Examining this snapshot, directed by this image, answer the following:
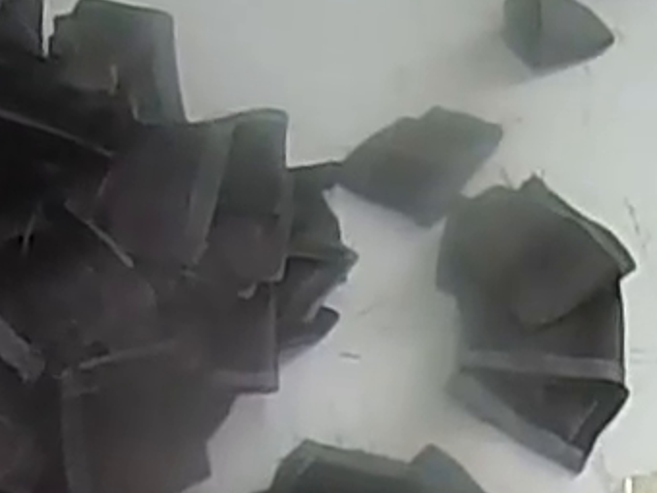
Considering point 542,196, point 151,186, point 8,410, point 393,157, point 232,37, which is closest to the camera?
point 8,410

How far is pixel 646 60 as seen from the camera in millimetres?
530

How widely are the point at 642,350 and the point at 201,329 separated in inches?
6.01

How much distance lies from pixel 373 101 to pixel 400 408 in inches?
5.96

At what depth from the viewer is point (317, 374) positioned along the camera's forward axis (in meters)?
0.453

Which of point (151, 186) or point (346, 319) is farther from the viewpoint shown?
point (346, 319)

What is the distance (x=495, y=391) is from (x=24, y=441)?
0.155m

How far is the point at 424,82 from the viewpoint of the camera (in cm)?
53.6

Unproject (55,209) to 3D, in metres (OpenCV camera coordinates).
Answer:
(-0.084, -0.011, 0.400)

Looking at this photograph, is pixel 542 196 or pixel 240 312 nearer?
pixel 240 312

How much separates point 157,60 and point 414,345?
0.136m

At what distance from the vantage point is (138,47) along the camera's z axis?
0.455 meters

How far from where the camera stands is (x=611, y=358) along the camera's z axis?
1.408ft

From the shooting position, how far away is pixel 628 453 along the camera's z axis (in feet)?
1.349

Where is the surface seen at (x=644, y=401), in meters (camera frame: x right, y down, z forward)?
(0.107, 0.052, 0.422)

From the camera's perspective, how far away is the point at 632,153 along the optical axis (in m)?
0.498

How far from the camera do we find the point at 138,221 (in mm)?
406

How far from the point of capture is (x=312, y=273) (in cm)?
44.2

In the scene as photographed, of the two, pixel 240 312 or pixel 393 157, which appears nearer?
pixel 240 312

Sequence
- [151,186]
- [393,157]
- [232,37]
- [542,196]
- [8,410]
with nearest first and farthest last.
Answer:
[8,410] → [151,186] → [542,196] → [393,157] → [232,37]

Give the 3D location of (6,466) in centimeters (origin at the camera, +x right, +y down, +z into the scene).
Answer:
(-9.2, 6.3, 37.0)

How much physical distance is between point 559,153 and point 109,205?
0.611 feet

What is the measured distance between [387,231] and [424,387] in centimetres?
7.4
